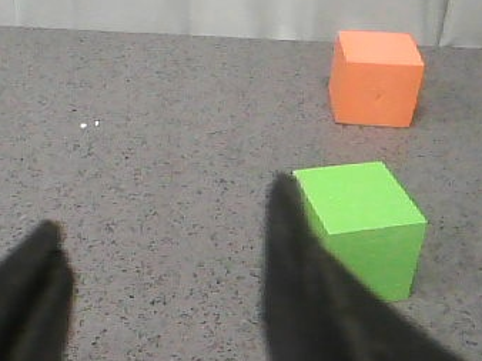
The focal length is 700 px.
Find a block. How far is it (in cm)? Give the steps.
Location: (362, 217)
Edge pixels: (327, 167), (411, 282)
Size in the image = √((411 − 327)² + (282 − 167)²) = 142 px
True size ≈ 8.4 cm
Distance from the camera = focal length × true size / size in the image = 700 × 8.4 / 142 = 41.4 cm
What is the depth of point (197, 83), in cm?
65.4
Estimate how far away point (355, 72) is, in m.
0.570
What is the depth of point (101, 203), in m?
0.504
